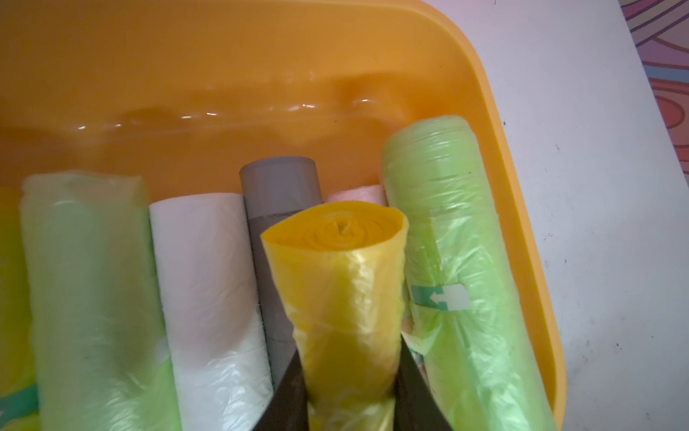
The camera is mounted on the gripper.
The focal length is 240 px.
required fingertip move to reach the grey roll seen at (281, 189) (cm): left: 3.4 / up: 4.1 / forward: 5.6
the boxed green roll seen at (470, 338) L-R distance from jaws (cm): right: 5.3
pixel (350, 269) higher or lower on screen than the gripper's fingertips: higher
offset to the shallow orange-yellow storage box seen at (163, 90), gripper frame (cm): left: 10.3 / up: 8.4 / forward: 8.8
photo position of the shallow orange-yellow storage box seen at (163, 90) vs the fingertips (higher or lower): higher
